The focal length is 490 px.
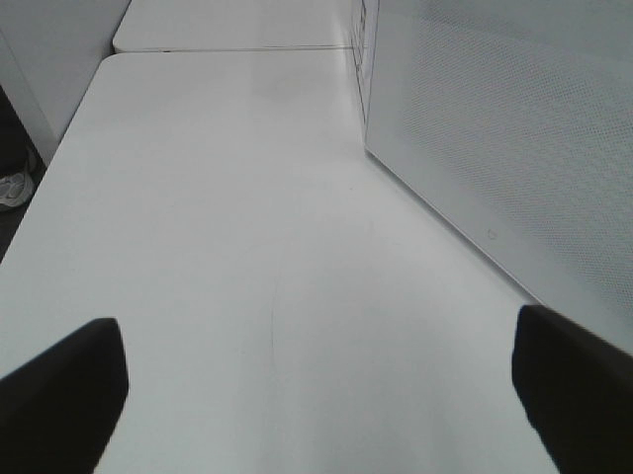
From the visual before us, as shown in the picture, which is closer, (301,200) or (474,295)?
(474,295)

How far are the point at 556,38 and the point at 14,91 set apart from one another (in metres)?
0.511

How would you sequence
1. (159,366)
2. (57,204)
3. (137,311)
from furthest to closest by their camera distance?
(57,204) > (137,311) > (159,366)

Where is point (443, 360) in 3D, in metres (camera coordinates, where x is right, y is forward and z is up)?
(0.099, 0.377, -0.112)

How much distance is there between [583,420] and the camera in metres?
0.094

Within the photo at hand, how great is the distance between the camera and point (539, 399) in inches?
4.32

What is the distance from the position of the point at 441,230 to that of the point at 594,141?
181 millimetres

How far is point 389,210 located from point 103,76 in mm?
437

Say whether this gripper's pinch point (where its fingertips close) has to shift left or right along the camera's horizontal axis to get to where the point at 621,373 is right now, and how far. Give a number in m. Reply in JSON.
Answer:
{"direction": "right", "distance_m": 0.053}

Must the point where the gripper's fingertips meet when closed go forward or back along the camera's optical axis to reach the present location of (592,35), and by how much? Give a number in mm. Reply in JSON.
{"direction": "forward", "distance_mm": 159}

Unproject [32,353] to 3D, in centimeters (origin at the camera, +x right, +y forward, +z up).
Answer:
(-22.0, 38.4, -10.7)

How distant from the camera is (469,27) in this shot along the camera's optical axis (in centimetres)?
35.4

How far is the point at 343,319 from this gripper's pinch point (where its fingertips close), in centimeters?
28.8

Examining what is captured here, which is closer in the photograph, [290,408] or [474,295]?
[290,408]

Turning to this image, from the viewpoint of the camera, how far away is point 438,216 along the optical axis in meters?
0.481

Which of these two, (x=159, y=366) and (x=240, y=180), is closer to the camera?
(x=159, y=366)

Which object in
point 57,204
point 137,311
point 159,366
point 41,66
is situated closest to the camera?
point 159,366

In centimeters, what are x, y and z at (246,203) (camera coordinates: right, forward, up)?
(-6.9, 49.5, 1.2)

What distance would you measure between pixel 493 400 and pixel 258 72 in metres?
0.496

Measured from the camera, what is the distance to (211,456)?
330 mm

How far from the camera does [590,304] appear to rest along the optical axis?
0.361 m

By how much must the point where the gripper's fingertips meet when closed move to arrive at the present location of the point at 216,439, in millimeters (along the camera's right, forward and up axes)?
(-68, 217, -123)

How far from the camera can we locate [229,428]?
0.343 meters

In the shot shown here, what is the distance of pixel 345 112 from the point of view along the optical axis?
0.602 meters

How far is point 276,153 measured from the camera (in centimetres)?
54.9

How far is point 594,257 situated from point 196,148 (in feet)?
1.333

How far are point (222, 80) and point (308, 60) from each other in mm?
124
